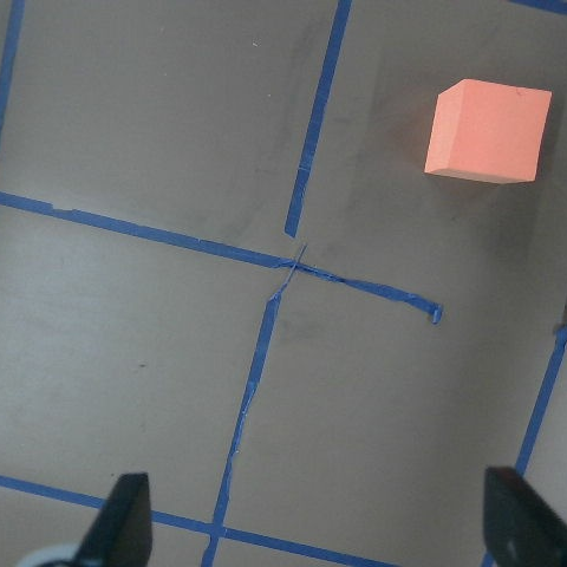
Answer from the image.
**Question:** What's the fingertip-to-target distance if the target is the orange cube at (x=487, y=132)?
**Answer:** Approx. 295 millimetres.

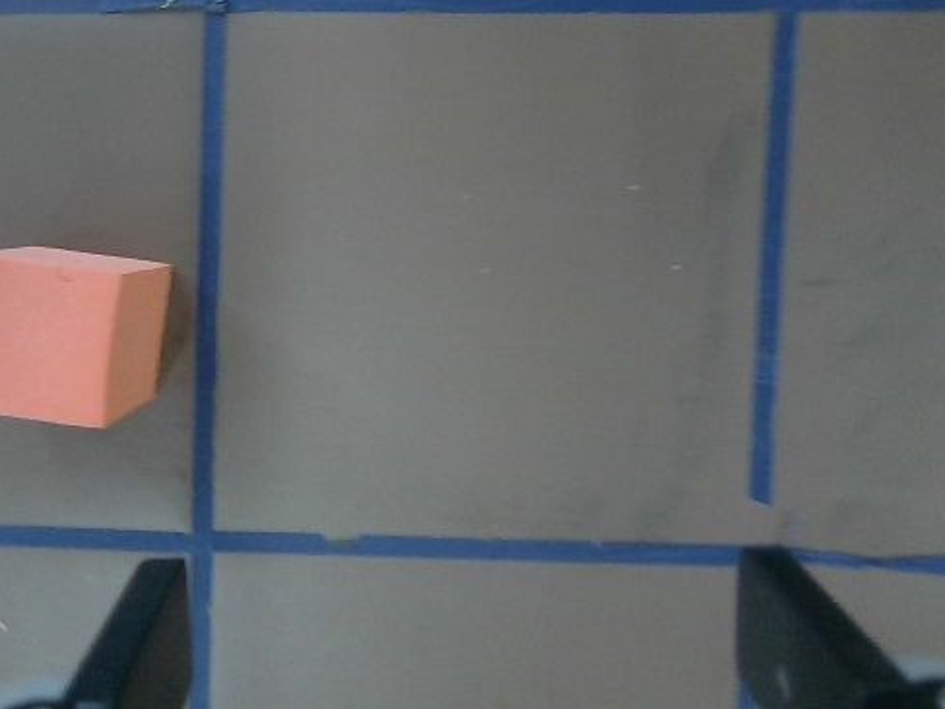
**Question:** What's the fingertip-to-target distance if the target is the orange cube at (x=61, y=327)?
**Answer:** Approx. 226 millimetres.

